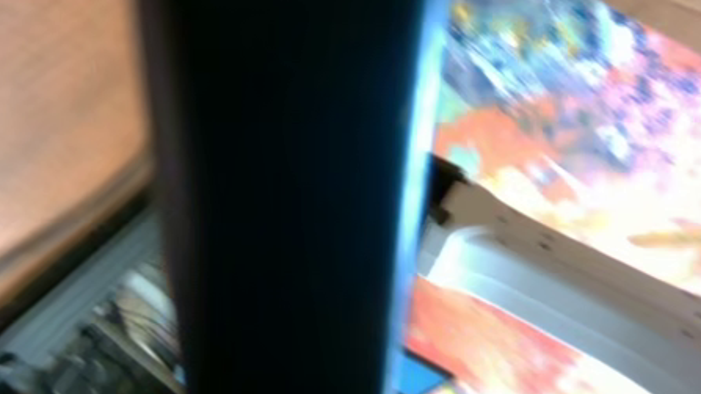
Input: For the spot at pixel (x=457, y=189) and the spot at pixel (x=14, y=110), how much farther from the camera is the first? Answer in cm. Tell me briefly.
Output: Something like 16.5 centimetres.
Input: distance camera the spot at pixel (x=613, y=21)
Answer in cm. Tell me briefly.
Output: Depth: 79.6 centimetres.
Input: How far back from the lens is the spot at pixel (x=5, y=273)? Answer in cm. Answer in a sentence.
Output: That's 24.3 centimetres.
